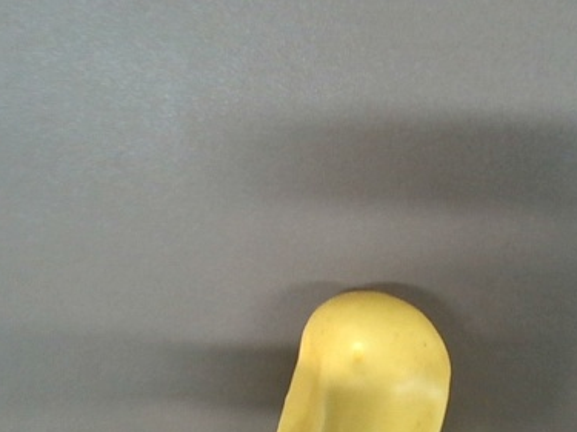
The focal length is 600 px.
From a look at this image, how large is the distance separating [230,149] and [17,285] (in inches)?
3.49

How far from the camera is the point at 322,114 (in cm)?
20.0

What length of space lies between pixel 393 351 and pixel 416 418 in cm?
2.3

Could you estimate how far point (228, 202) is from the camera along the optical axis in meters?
0.207

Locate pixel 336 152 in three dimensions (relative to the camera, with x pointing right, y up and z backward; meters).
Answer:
(0.016, 0.021, -0.201)

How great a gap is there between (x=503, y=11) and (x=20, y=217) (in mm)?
173

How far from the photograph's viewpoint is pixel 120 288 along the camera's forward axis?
0.215m

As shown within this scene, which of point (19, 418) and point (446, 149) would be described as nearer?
point (446, 149)

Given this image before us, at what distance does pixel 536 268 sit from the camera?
0.657 ft

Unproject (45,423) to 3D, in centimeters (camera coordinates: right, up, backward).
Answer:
(-8.9, -7.7, -22.6)

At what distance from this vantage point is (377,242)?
20.4 cm

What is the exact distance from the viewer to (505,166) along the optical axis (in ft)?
0.645

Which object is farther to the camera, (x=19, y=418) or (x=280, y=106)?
(x=19, y=418)

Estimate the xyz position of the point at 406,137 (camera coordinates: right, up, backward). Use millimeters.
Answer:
(40, 26, -198)

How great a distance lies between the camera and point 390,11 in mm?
192

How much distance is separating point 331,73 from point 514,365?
0.122 m

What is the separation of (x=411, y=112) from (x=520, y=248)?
0.060 meters

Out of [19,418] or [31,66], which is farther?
[19,418]

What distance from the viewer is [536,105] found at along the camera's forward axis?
0.631 ft

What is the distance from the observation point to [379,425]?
171 millimetres
